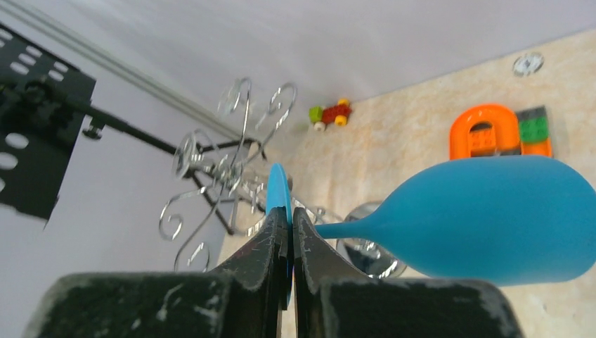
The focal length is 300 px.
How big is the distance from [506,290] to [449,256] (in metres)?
0.326

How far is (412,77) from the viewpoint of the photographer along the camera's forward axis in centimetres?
61.8

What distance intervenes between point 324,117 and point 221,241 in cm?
48.1

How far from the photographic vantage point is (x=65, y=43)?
2.259 feet

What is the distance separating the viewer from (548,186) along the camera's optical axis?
0.151 m

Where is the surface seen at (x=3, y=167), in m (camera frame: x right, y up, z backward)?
(-0.352, 0.004, -0.360)

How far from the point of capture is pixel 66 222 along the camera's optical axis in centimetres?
66.1

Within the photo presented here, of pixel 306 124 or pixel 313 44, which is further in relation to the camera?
pixel 306 124

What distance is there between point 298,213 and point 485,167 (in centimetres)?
11.2

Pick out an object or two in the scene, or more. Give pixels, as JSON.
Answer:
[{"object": "blue wine glass", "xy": [492, 215]}]

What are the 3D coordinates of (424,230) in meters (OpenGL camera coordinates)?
(0.065, -0.031, -0.156)

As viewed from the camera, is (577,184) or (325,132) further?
(325,132)

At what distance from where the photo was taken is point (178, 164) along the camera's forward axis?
432 millimetres

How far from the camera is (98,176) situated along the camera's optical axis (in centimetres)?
71.5

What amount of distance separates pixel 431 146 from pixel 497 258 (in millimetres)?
431

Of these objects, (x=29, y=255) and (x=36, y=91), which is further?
(x=29, y=255)

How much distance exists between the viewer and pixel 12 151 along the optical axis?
1.253 feet

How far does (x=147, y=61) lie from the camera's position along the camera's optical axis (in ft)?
2.450
